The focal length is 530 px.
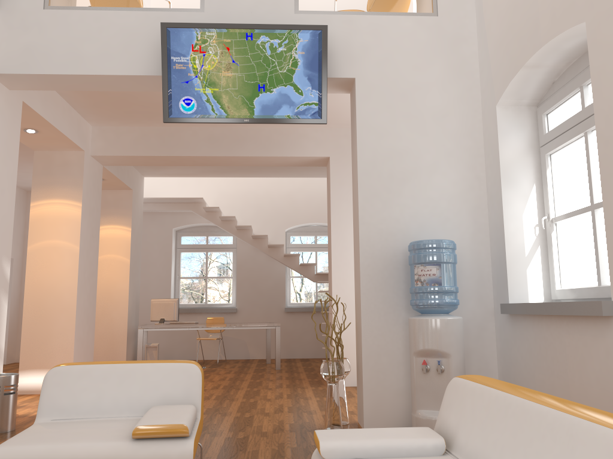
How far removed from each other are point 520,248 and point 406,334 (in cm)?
115

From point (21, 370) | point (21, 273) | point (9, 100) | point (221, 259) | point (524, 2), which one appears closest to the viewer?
point (524, 2)

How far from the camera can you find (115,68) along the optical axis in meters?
4.60

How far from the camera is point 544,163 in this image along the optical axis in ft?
13.9

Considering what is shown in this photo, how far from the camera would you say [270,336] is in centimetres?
1059

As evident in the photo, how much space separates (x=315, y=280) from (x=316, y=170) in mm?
2177

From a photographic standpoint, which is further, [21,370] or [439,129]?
[21,370]

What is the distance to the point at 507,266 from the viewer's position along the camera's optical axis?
419 cm

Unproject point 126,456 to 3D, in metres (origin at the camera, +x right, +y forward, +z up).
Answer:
(-0.84, 2.48, -1.06)

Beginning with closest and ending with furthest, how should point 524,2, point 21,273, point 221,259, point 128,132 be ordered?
point 524,2, point 128,132, point 21,273, point 221,259

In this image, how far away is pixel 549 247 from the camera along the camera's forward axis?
4.17 m

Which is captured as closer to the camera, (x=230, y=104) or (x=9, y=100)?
(x=230, y=104)

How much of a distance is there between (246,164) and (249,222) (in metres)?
3.55

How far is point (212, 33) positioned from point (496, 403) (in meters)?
3.67

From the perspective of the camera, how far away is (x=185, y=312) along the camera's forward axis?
34.7 ft

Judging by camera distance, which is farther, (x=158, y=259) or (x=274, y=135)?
(x=158, y=259)

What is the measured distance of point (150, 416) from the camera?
8.98ft

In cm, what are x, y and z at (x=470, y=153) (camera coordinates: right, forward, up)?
(144, 464, 67)

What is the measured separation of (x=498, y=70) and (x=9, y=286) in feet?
31.5

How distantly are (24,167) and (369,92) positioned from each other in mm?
6810

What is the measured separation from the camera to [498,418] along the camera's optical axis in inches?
76.4

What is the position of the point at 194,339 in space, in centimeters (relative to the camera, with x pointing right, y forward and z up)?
(-222, 1051, -219)

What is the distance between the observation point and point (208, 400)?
18.9 feet
